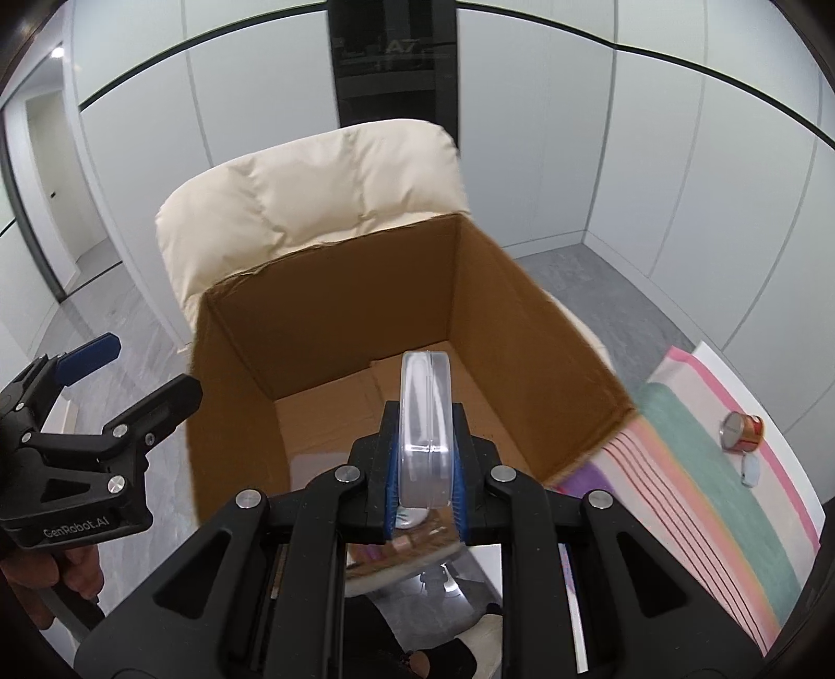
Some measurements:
For a two-finger grasp, how wide is the pale translucent lid, in cm?
The pale translucent lid: about 1.6cm.
What's the camera depth reading for the brown cardboard box, in cm?
It's roughly 36.8cm from the lens.
Which one is closer up, the striped cloth or the pale translucent lid?
The nearer one is the pale translucent lid.
Estimate the real-world distance between the pale translucent lid @ (x=424, y=437) and the striped cloth @ (x=665, y=446). (in cm)
roughly 40.3cm
